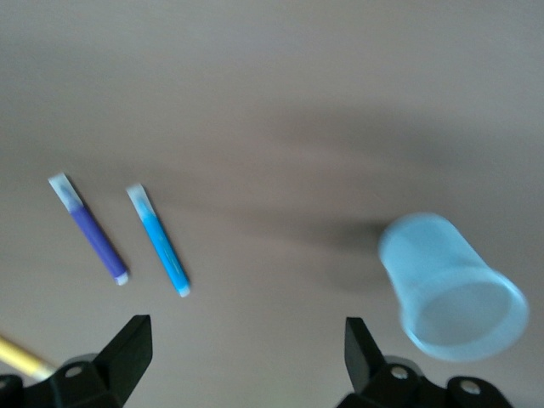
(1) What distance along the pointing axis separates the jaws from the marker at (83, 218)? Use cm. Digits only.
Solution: 17.5
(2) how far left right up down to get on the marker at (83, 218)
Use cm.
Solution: 18.2 to the left, then 2.6 up
